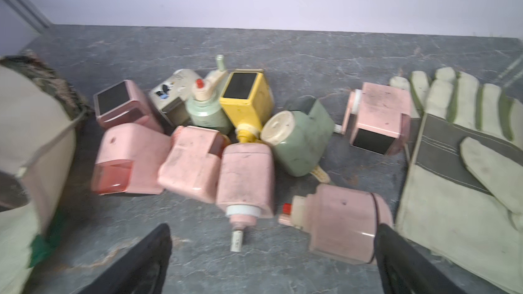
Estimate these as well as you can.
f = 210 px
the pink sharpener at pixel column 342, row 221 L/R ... Right.
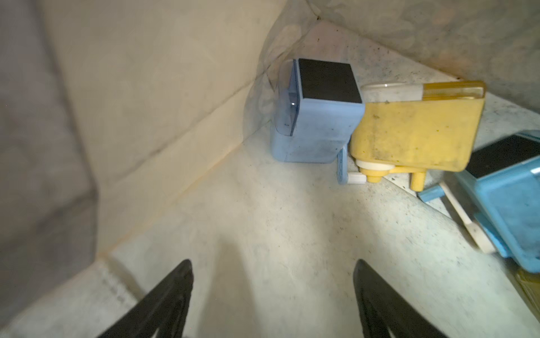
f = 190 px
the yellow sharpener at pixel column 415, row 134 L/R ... Right.
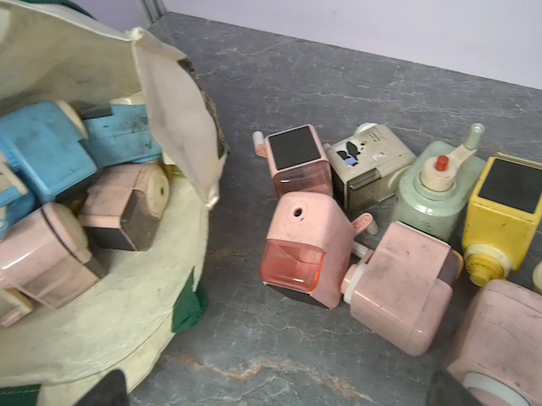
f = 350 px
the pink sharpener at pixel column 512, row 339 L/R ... Right.
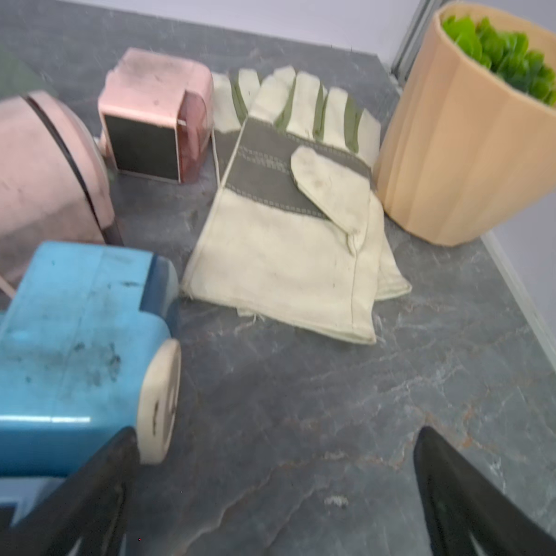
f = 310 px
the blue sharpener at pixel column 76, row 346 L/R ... Left.
